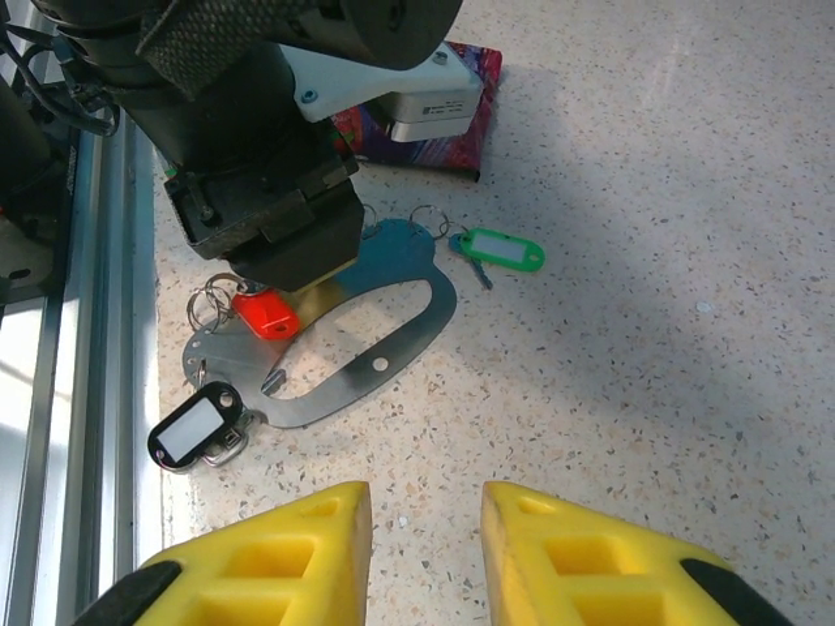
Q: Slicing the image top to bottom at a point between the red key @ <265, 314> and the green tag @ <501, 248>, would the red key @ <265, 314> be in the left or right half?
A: left
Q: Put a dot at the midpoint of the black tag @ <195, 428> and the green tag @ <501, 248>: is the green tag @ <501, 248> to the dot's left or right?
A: right
